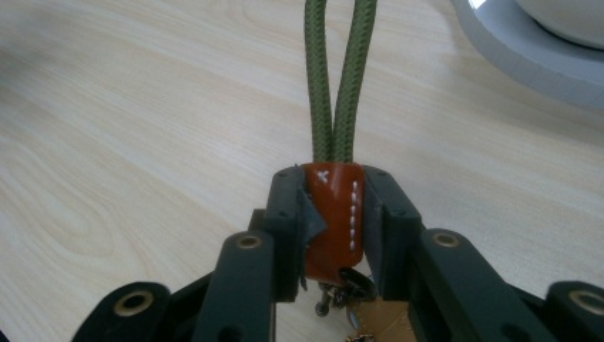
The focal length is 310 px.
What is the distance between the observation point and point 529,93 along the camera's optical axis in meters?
0.165

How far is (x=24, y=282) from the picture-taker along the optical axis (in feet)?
0.572

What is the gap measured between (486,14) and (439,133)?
76 millimetres

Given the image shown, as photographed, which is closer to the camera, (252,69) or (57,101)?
(252,69)

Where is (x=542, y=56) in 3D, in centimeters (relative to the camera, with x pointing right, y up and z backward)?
(12.3, 5.8, -15.7)

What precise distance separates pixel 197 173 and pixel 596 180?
0.202 meters

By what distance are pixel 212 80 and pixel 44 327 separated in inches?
6.71

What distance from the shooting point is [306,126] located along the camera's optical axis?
0.603 feet

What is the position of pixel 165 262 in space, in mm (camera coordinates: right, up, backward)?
(-72, -49, -164)

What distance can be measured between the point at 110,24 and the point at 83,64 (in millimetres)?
45

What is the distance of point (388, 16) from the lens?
0.686ft

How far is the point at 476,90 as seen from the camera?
0.564 ft

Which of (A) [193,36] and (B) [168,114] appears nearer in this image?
(B) [168,114]

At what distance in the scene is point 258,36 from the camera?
0.739ft

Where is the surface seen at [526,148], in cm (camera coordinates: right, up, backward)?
(11.2, 1.1, -15.3)

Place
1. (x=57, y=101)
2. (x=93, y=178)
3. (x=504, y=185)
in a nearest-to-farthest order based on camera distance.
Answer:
(x=504, y=185), (x=93, y=178), (x=57, y=101)

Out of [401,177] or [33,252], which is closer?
[401,177]

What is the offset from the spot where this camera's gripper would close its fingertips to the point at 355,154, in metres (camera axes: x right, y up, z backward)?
(0.021, 0.015, -0.057)

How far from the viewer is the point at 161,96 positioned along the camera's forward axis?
218 mm

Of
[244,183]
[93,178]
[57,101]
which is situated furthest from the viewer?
[57,101]

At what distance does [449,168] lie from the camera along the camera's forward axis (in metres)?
0.156

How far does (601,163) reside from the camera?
0.470 feet

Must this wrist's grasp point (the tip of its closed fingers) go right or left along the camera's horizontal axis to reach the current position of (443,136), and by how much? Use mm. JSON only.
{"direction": "right", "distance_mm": 67}

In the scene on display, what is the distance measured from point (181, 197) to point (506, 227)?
168 mm

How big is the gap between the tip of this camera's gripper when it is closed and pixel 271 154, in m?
0.074

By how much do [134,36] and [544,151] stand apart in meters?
0.295

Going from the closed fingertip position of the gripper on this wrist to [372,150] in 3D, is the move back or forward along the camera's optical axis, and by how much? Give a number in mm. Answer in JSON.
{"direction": "forward", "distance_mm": 56}
